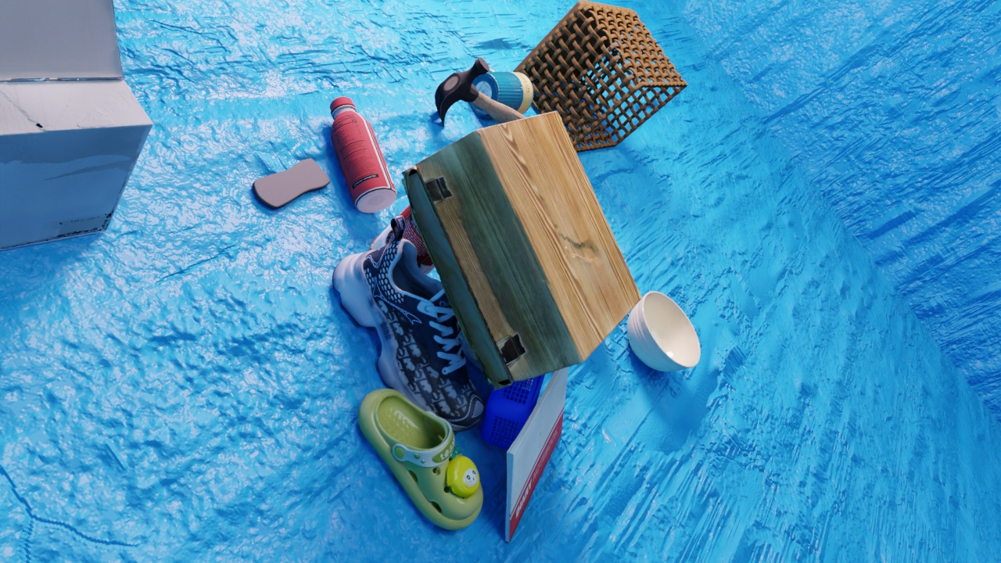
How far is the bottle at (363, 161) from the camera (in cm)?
102.6
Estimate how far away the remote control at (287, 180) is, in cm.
94.4
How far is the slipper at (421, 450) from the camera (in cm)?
82.4
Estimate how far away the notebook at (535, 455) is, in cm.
91.5
